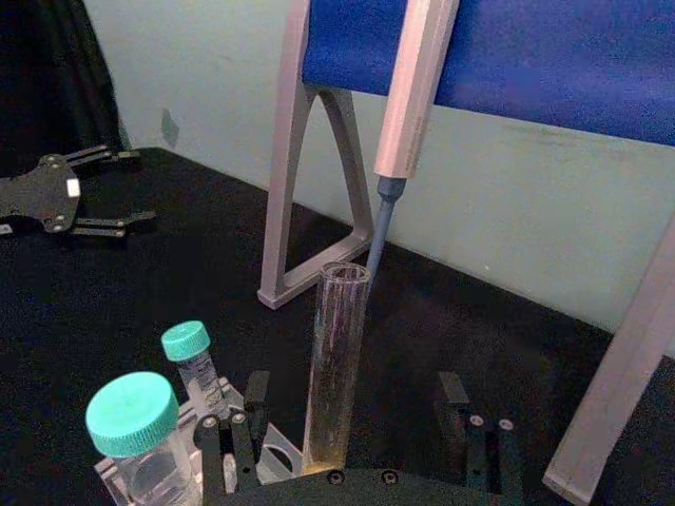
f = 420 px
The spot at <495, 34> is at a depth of 8.9 inches.
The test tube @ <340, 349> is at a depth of 5.8 inches.
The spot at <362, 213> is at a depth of 18.7 inches.
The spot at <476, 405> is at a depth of 12.2 inches.
